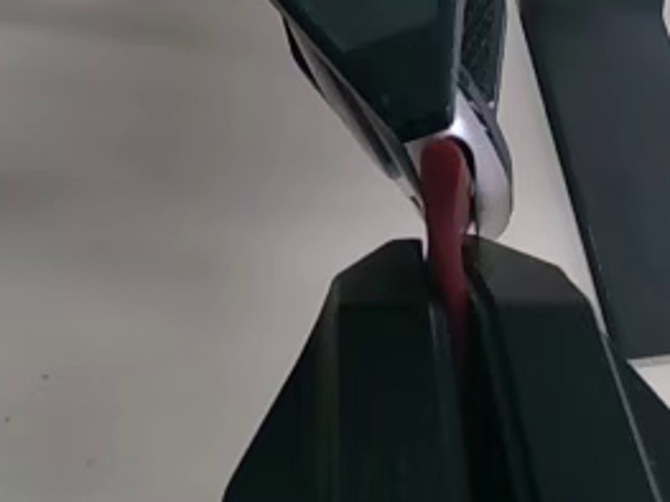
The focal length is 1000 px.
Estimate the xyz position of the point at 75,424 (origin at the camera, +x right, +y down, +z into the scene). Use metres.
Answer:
(-0.039, 0.026, 0.154)

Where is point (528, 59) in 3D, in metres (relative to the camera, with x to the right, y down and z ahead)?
(0.047, -0.047, 0.242)

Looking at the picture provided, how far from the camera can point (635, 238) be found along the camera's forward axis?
23.4 cm

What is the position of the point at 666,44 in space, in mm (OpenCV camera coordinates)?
(89, -56, 266)

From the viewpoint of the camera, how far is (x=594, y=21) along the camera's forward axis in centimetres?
25.3

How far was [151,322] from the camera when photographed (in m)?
0.17

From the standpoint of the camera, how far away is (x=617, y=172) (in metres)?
0.24

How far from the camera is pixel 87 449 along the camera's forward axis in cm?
15.4

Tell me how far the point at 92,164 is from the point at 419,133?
0.10 meters

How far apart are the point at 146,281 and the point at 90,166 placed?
22 millimetres

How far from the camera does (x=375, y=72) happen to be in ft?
0.28

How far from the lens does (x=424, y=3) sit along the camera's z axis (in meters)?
0.08

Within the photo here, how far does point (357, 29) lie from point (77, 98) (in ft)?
0.33

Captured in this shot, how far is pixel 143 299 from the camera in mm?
167

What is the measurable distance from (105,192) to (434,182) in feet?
0.31

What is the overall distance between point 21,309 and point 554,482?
0.364 feet

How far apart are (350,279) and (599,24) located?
0.19 metres

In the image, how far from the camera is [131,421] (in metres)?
0.16
